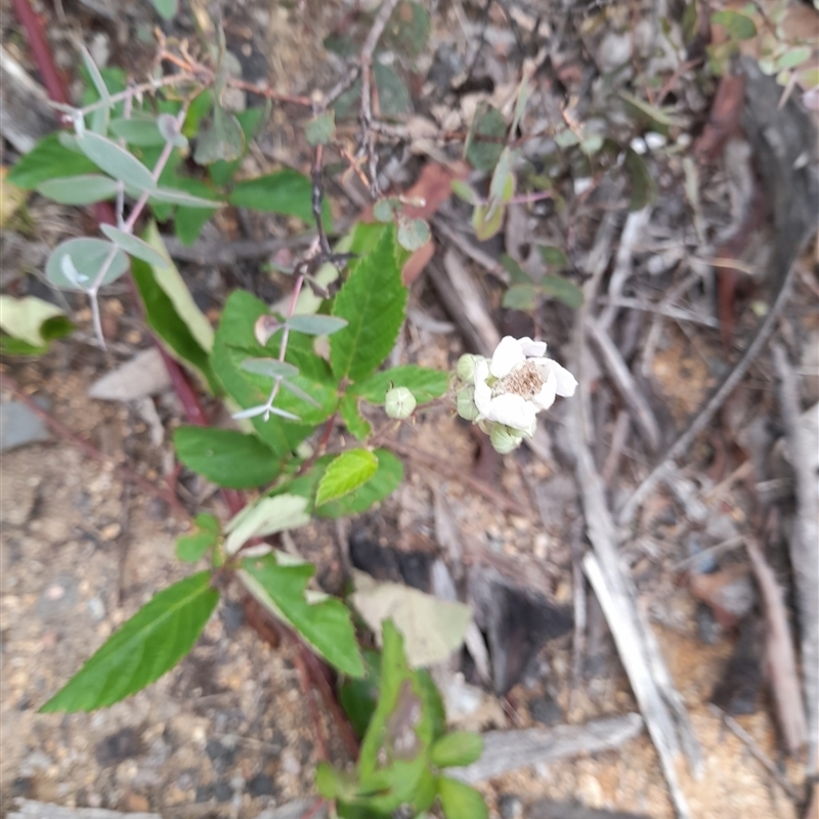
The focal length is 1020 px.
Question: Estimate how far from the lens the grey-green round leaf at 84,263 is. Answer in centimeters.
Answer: 28.4 cm

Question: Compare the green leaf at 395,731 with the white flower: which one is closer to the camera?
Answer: the white flower

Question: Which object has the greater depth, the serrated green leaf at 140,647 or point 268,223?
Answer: point 268,223

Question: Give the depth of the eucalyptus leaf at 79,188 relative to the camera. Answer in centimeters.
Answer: 28.8 cm

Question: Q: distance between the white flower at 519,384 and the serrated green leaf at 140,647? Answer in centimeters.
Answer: 13.1 cm

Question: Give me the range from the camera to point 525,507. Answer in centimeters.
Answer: 39.0 cm

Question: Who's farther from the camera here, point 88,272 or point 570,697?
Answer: point 570,697

